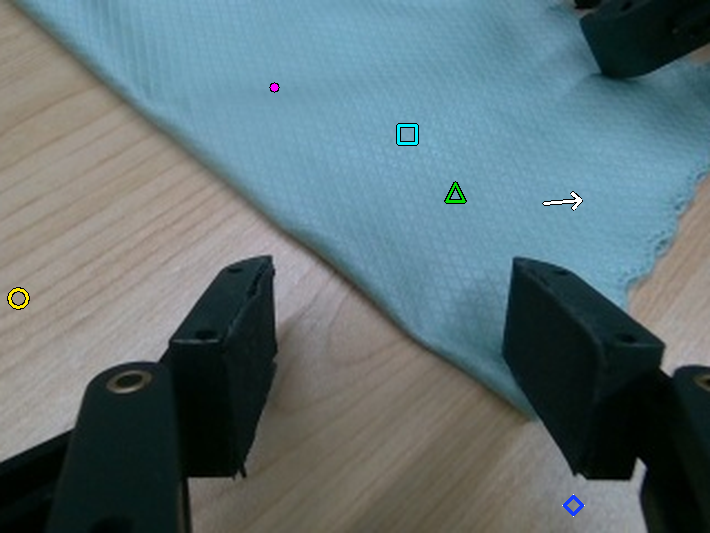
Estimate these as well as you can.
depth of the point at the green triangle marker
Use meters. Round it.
0.13 meters
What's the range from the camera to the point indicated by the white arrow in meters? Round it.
0.13 meters
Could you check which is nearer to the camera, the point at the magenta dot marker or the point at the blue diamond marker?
the point at the blue diamond marker
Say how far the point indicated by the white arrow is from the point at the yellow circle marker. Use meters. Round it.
0.14 meters
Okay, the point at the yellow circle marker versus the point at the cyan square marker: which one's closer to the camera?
the point at the yellow circle marker
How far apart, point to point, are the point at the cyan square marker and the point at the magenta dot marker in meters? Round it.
0.04 meters
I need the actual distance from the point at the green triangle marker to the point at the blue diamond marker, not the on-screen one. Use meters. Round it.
0.08 meters
